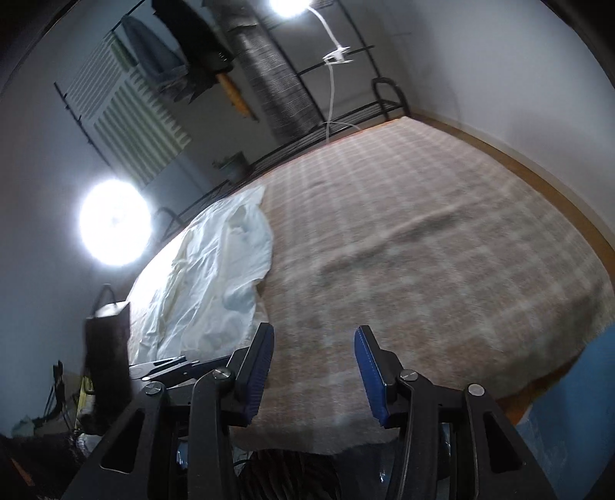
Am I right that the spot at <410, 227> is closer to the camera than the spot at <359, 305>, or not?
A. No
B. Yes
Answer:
A.
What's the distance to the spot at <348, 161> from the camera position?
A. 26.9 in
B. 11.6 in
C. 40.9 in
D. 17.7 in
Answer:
D.
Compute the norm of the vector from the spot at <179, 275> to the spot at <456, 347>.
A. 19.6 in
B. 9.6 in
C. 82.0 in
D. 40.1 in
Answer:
A.
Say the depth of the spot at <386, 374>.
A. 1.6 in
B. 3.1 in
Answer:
B.
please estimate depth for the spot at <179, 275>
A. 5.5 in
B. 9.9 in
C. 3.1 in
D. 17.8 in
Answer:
D.
